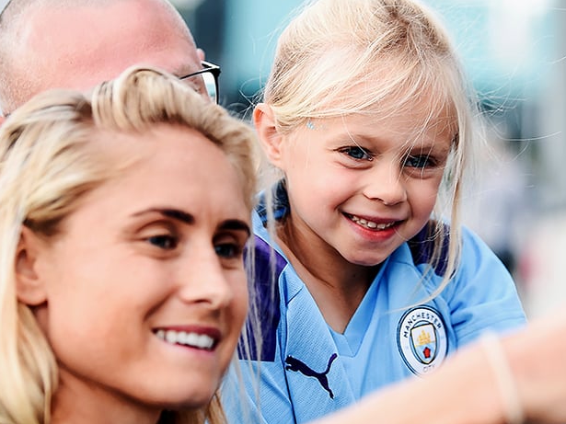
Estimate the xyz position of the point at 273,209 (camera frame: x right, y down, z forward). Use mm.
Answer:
(-21, -6, 2697)

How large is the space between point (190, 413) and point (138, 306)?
420 millimetres

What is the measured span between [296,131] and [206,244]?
3.36 ft

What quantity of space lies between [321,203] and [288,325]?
0.37m

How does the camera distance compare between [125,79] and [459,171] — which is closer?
[125,79]

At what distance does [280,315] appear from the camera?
2317mm

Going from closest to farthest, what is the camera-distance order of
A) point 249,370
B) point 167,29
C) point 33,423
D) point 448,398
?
point 448,398, point 33,423, point 249,370, point 167,29

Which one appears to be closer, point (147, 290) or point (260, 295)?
point (147, 290)

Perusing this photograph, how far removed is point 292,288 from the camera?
237cm

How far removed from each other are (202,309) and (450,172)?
1205 millimetres

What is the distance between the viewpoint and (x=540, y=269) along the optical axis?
11.7 metres

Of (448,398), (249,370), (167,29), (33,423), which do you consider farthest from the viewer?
(167,29)

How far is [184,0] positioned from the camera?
69.6 ft

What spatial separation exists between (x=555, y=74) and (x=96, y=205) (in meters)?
9.70

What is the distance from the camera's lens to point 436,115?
264 centimetres

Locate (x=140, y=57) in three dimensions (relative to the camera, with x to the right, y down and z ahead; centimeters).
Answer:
(-31, -34, 265)

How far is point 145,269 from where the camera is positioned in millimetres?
1651

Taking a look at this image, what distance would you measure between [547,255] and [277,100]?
31.0 ft

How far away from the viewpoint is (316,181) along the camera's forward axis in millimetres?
2606

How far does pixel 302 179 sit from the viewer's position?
265 centimetres

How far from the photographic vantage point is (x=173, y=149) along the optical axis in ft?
5.82

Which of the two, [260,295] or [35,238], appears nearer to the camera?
[35,238]

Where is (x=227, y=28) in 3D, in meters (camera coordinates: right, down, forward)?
(-0.89, -2.97, 19.40)
